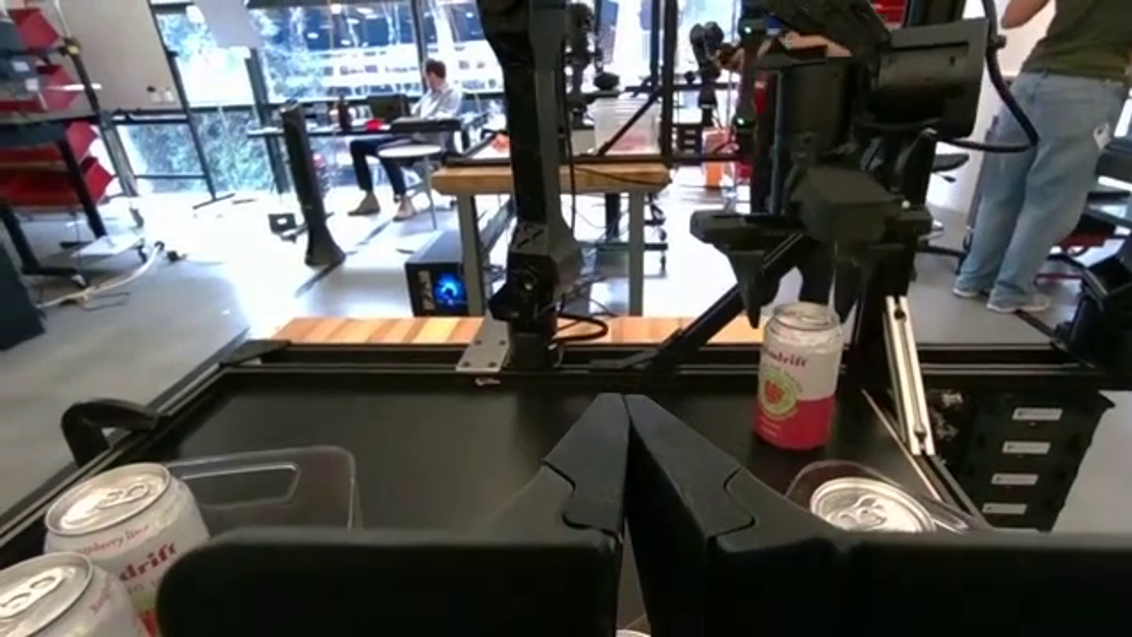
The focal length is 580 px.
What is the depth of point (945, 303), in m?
2.807
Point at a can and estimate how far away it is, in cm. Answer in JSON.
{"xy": [800, 361], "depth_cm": 47.5}
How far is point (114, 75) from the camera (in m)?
4.100
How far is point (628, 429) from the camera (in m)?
0.088
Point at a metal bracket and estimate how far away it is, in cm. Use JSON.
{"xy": [910, 397], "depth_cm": 54.1}
